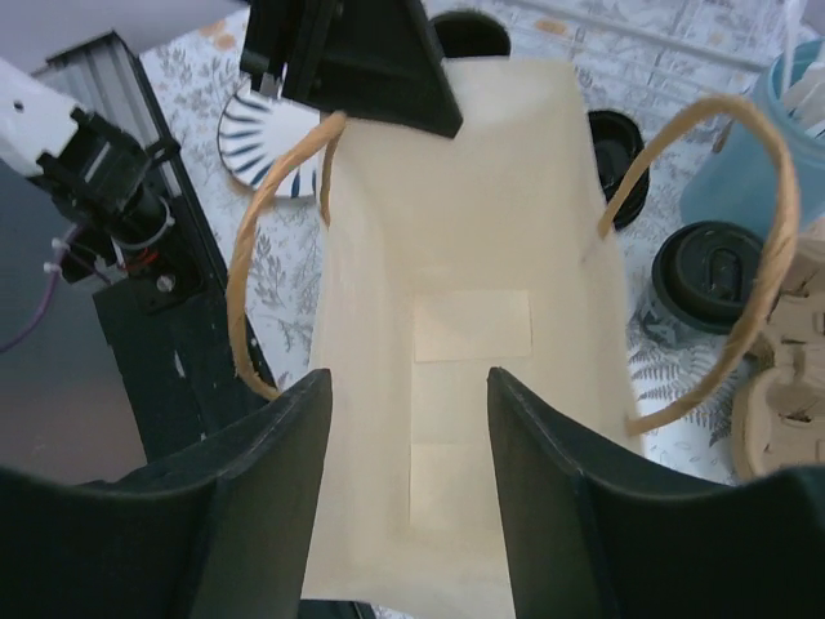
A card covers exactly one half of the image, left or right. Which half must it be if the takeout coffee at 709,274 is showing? Left.
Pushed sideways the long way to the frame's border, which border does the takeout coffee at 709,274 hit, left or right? Left.
